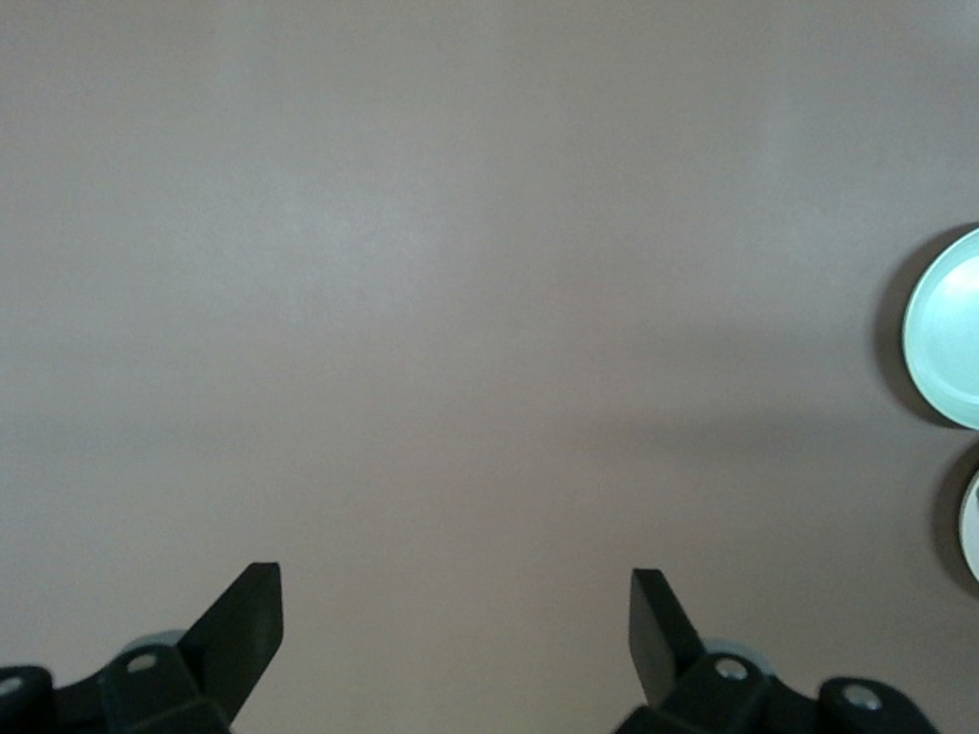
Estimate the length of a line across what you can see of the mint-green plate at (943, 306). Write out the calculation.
True size ≈ 14.6 cm
Edge pixels: (941, 254), (941, 412)
Apparent size = 412 - 254 = 158 px
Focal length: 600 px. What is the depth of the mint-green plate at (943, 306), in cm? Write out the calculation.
Distance from the camera = focal length × true size / apparent size = 600 × 14.6 / 158 = 55.4 cm
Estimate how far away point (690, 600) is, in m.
0.618
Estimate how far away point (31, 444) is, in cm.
63.5
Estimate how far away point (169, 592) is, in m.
0.653
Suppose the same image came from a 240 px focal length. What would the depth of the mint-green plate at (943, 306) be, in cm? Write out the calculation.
Distance from the camera = focal length × true size / apparent size = 240 × 14.6 / 158 = 22.2 cm
